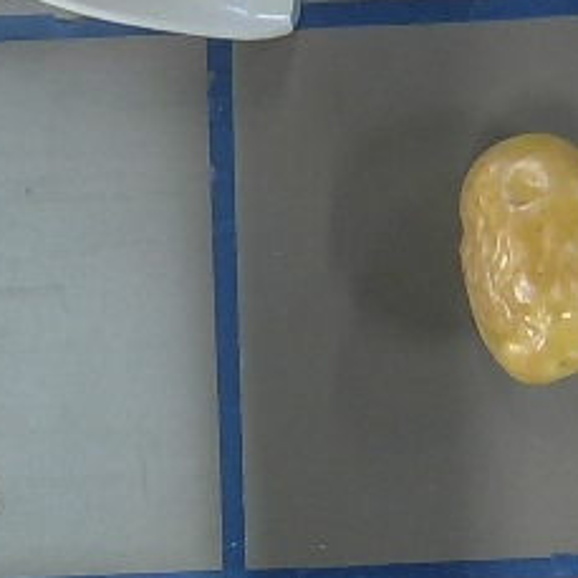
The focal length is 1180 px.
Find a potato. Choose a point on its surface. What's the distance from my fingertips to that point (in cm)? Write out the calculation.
Where the fingertips would meet: at (271, 574), depth ≈ 15.9 cm
Potato: at (541, 261), depth ≈ 43.2 cm
Ahead = object depth - fingertip depth = 43.2 - 15.9 = 27.3 cm
Right of the fingertips ≈ 11.8 cm
Down from the fingertips ≈ -4.8 cm
Straight-line distance = sqrt(ahead^2 + right^2 + down^2) = sqrt(27.3^2 + 11.8^2 + (-4.8)^2) = 30.1 cm
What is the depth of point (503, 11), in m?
0.457
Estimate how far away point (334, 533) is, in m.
0.506
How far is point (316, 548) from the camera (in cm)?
50.8
